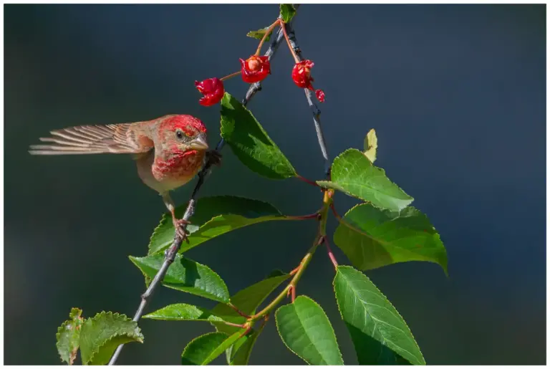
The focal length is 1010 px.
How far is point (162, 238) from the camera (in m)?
0.64
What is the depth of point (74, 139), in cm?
72.8
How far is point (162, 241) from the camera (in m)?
0.63
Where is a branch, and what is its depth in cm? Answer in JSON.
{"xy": [192, 206], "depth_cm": 61.5}
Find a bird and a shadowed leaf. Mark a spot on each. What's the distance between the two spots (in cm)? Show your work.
Bird: pixel (149, 150), depth ≈ 77.7 cm
Shadowed leaf: pixel (213, 220), depth ≈ 59.1 cm
Difference across the image ≈ 7.6 cm
Depth difference = 77.7 - 59.1 = 18.6 cm
Distance = √(difference across the image² + depth difference²) = √(7.6² + 18.6²) = 20.1 cm
